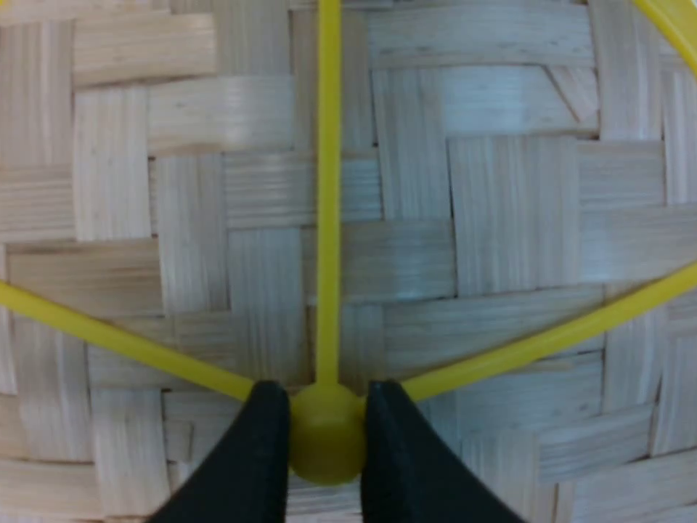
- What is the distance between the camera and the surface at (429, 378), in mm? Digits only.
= 122
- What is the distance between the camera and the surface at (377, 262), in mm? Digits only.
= 119
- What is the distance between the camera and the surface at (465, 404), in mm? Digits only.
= 123
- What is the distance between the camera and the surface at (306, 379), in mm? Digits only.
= 121
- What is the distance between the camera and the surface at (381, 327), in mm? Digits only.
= 120
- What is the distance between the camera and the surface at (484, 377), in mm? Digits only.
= 123
